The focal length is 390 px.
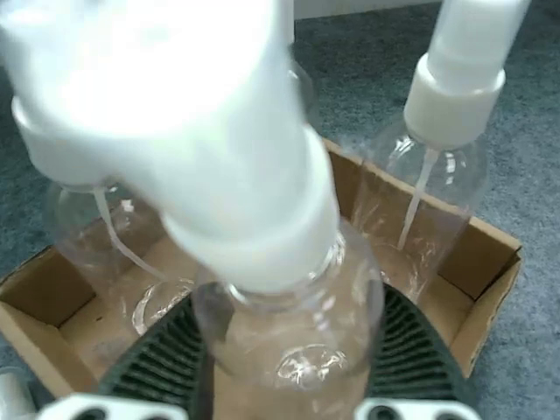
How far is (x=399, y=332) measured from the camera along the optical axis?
0.316 ft

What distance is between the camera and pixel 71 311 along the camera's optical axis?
0.610ft

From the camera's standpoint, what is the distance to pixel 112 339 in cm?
18.1

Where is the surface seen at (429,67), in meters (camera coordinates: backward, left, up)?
(-0.101, -0.035, 0.036)

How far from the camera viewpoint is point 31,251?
0.215m

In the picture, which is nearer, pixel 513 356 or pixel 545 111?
pixel 513 356

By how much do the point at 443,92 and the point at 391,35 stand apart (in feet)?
0.897

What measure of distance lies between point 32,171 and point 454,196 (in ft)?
0.818

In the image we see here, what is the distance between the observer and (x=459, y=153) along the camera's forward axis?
116 millimetres

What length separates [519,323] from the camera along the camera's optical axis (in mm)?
187

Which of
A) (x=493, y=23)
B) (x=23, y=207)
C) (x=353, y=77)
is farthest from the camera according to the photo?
(x=353, y=77)

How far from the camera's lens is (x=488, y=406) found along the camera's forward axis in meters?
0.166

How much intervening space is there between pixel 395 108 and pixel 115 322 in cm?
22.3

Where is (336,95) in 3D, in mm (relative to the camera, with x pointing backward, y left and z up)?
(-291, -34, 85)

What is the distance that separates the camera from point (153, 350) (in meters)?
0.089

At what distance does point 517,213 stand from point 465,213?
11.6 centimetres

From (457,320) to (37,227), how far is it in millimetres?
229

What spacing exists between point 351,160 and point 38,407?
17.7cm

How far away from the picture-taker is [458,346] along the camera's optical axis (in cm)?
16.3

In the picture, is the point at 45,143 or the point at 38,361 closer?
the point at 45,143

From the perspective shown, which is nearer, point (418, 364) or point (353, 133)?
point (418, 364)

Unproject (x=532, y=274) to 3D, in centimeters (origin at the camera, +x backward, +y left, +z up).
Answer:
(-20.3, -12.4, -3.3)

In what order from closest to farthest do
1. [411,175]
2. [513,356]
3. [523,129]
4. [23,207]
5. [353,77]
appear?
[411,175] < [513,356] < [23,207] < [523,129] < [353,77]
